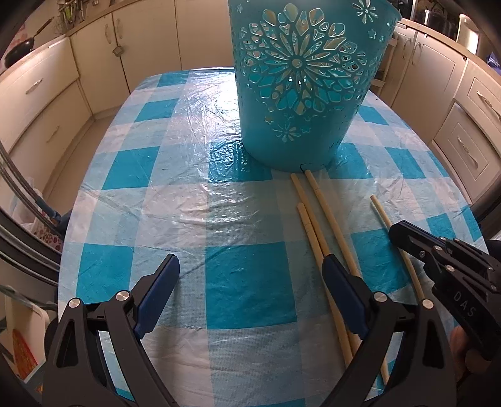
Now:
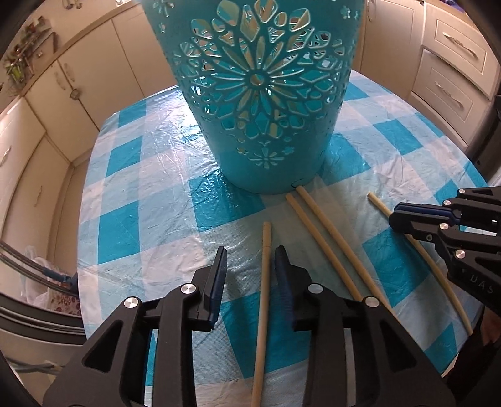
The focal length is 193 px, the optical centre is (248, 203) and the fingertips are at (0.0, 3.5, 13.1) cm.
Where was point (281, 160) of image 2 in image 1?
[298, 137]
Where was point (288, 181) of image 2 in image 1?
[299, 161]
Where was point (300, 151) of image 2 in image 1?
[315, 134]
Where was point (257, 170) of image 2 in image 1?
[275, 142]
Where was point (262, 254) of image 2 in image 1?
[259, 214]
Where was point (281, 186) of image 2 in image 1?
[291, 165]
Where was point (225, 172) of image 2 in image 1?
[246, 142]
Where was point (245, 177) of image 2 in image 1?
[263, 148]
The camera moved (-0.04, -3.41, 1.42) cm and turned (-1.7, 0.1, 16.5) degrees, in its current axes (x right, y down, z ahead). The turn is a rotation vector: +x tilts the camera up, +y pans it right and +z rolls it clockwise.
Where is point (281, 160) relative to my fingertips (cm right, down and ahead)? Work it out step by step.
Same point in image 1: (298, 137)
Lens distortion: too large to triangulate
Estimated depth ≈ 11.7 cm
Right of the camera = (x - centre x) × depth / focal length = (281 - 248) × 11.7 / 193 = 2.0 cm
Down from the camera = (y - centre y) × depth / focal length = (160 - 203) × 11.7 / 193 = -2.6 cm
From the fingertips = (right, down, depth) - fingertips = (2.0, -2.6, 11.7) - (0.0, 3.5, 13.1) = (2.0, -6.1, -1.4) cm
Between the fingers? no
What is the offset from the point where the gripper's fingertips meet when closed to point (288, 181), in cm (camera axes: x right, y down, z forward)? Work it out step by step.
Same point in image 1: (299, 161)
Lens distortion: small
Corrected for the turn = (299, 161) rotated by (1.7, -0.1, -16.5) degrees = (284, 142)
Shift in y = 142 - 181 = -39 px
Pixels from centre = 142 - 203 = -61 px
Depth = (focal length × move down - pixels from centre × move ahead) / shift = (193 × (-3.41) - (-61) × 1.42) / (-39) = (-658.13 - (-86.62)) / (-39) = -571.51 / (-39) = 14.7 cm
Right of the camera = (x - centre x) × depth / focal length = (288 - 248) × 14.7 / 193 = 3.0 cm
Down from the camera = (y - centre y) × depth / focal length = (181 - 203) × 14.7 / 193 = -1.7 cm
From the fingertips = (right, down, depth) - fingertips = (3.0, -1.7, 14.7) - (0.0, 3.5, 13.1) = (3.0, -5.2, 1.6) cm
Between the fingers? no
